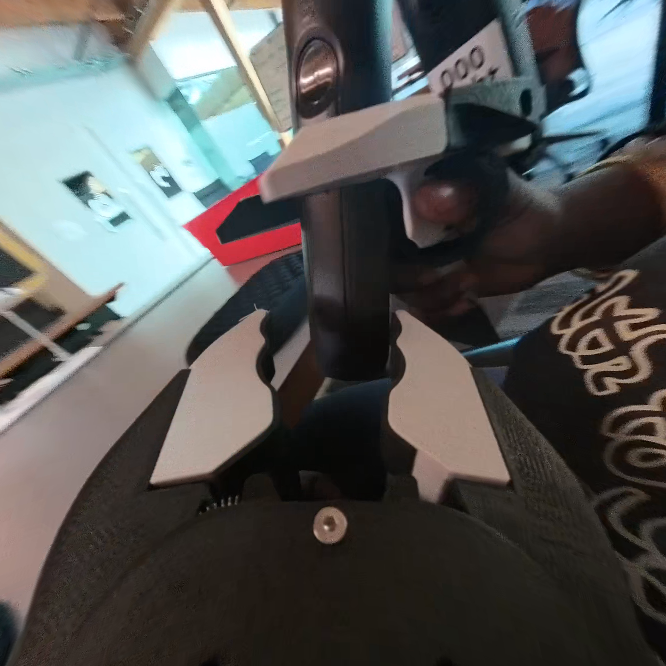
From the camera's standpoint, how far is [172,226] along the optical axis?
4.804 m

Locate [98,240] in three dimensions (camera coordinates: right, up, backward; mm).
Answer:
(-3369, 1332, -4012)

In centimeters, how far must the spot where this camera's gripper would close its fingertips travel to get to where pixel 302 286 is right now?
10.8

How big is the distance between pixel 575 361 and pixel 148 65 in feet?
21.836

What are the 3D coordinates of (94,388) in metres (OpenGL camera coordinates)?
(-0.327, -0.076, -0.382)

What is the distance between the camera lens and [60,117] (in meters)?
3.728

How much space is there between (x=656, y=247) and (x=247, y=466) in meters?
0.158

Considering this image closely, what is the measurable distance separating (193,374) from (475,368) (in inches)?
3.55

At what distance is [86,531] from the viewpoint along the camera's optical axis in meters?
0.052

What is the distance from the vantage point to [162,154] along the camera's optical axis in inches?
186.29

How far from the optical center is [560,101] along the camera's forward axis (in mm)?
1452

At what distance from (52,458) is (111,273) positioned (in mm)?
4972

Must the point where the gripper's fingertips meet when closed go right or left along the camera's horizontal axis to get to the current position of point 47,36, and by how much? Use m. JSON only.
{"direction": "left", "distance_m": 3.693}

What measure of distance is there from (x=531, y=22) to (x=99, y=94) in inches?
217.43

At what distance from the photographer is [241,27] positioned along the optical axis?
4.880 m

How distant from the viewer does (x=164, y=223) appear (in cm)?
470.1

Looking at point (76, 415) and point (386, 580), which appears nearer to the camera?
point (386, 580)

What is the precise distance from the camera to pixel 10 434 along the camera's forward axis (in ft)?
1.352

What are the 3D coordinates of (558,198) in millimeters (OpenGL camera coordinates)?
(107, 64, -132)

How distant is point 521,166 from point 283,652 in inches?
8.61

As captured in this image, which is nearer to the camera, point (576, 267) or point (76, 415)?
point (576, 267)

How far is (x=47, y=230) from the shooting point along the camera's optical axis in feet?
11.888

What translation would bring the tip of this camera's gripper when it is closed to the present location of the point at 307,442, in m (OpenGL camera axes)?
(-0.014, -0.072, -0.015)

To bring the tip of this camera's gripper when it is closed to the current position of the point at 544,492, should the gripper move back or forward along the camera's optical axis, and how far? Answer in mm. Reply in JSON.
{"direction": "back", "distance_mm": 86}

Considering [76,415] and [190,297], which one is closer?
[76,415]

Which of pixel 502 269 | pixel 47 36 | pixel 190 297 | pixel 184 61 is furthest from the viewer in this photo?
pixel 184 61

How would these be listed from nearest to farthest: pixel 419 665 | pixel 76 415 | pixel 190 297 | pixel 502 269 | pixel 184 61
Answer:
pixel 419 665 → pixel 502 269 → pixel 76 415 → pixel 190 297 → pixel 184 61
